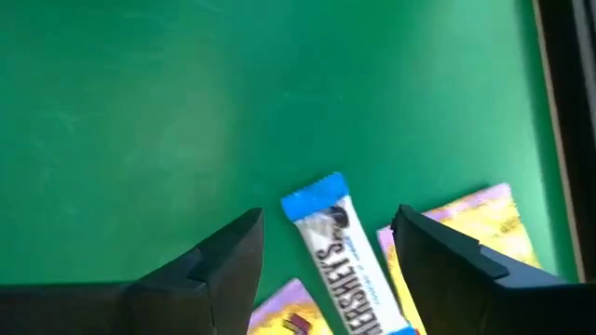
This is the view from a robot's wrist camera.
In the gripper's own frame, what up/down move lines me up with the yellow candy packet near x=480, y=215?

Down 2.8 cm.

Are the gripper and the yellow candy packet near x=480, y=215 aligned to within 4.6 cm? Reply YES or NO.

NO.

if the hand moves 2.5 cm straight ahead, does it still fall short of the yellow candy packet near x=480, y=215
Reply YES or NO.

YES.

